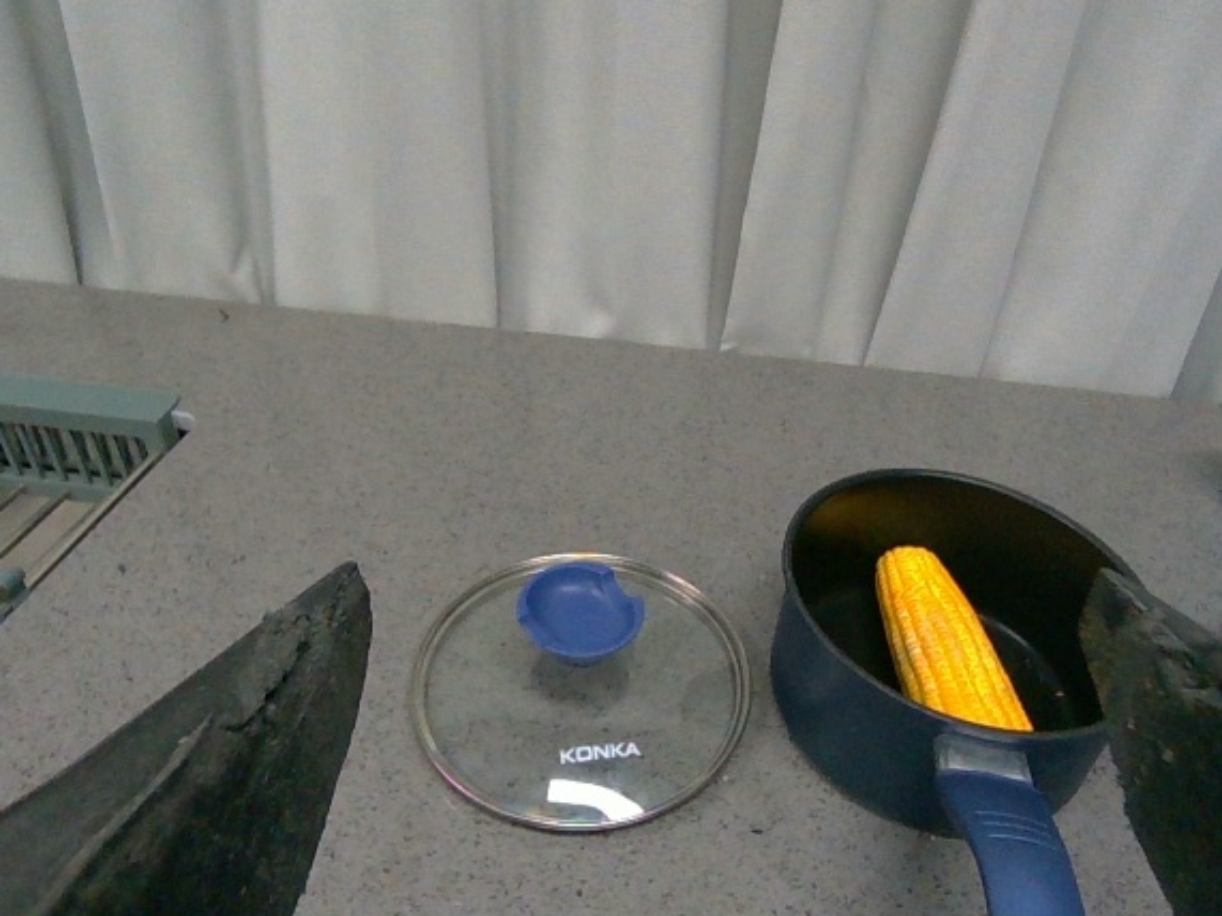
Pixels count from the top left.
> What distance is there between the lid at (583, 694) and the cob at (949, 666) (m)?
0.172 m.
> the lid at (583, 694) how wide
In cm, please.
16.5 cm.
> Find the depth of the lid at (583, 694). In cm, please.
42.1 cm.
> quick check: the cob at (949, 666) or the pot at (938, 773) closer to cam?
The pot.
